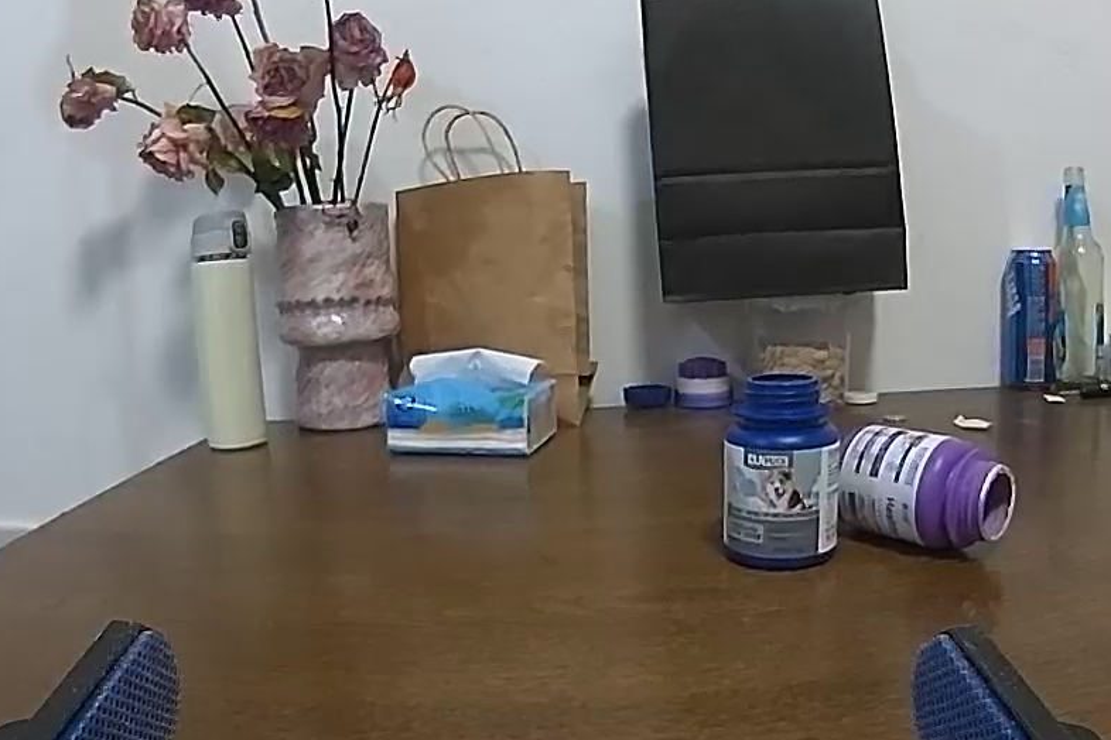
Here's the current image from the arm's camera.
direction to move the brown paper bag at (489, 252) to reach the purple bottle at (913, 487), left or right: right
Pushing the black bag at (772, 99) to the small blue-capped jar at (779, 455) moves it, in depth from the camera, closer
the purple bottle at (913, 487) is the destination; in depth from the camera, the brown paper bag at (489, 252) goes closer
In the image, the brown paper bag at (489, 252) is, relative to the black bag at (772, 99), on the left.
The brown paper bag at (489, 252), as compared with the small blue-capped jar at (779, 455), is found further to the left in the image.
